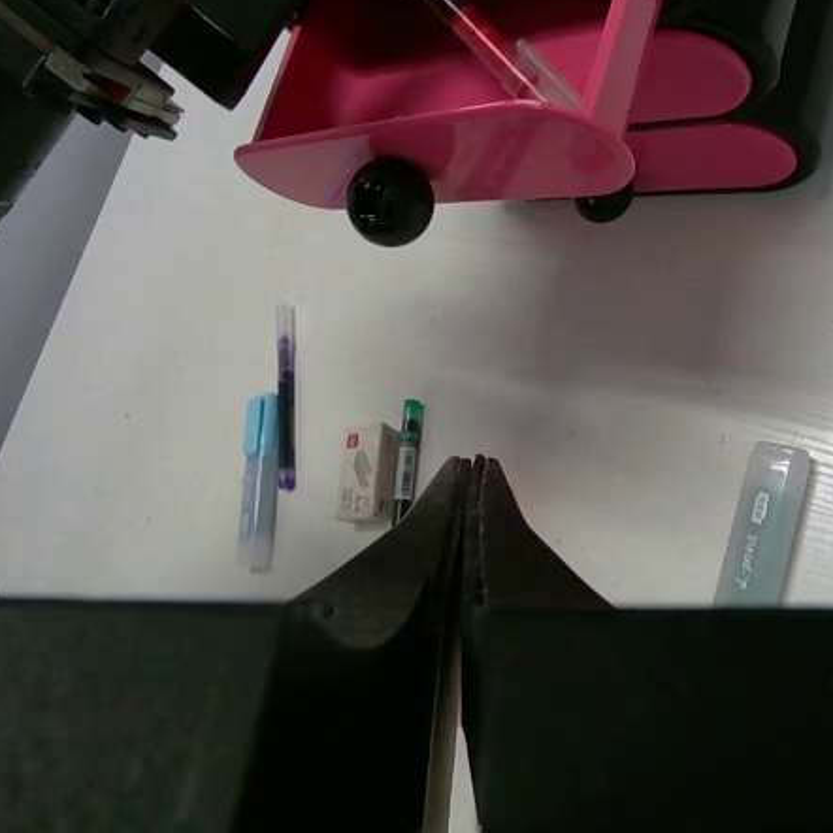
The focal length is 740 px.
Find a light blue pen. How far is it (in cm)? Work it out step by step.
Pixel: (261, 494)
Edge pixels: (254, 572), (264, 395)
Apparent size = sqrt((264 - 254)^2 + (572 - 395)^2) = 177 px
True size: about 11.9 cm
Distance = focal length * true size / apparent size = 740 * 11.9 / 177 = 49.8 cm
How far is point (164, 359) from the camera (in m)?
0.640
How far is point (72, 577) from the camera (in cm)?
62.2
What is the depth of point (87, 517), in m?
0.638
